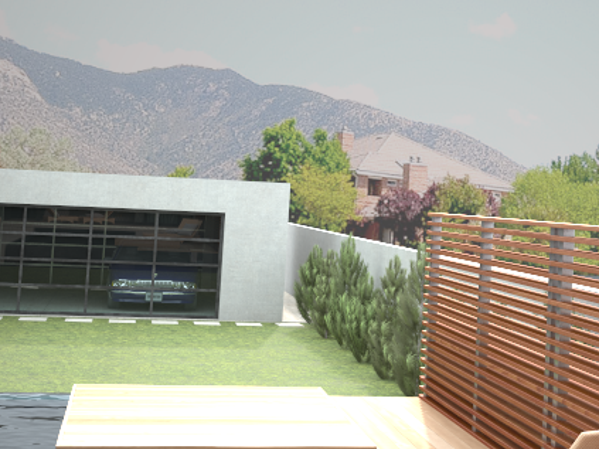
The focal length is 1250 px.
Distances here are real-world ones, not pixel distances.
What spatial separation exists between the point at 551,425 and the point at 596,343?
1170 millimetres

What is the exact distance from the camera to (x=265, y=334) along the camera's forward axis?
23143mm

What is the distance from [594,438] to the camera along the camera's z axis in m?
5.77

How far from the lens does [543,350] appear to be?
27.8 feet

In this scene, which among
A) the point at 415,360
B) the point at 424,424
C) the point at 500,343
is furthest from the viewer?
the point at 415,360

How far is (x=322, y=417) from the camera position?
9.36 metres

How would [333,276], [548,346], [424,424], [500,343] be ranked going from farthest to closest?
1. [333,276]
2. [424,424]
3. [500,343]
4. [548,346]

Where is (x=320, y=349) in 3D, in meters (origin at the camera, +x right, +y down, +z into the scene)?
(0.38, 2.05, 21.16)

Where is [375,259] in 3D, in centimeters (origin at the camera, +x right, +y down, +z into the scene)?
(132, 61, 2165)

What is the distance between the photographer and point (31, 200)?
82.0ft

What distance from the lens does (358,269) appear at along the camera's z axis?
21478 millimetres

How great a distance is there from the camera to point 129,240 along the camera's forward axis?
25.4 metres

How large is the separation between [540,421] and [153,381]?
8.80m

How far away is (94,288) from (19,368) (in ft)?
25.6

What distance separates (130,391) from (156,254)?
15.3 metres

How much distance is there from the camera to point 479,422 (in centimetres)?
1009

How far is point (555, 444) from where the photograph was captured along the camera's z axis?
27.1 feet

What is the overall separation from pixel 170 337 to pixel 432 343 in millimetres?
10955

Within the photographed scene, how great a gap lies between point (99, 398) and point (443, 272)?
3.22 metres

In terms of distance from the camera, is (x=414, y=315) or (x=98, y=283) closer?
(x=414, y=315)

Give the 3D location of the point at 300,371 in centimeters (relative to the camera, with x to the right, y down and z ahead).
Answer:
(5, 207, 1821)

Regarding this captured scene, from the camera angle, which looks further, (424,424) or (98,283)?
(98,283)

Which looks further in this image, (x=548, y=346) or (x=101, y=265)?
(x=101, y=265)
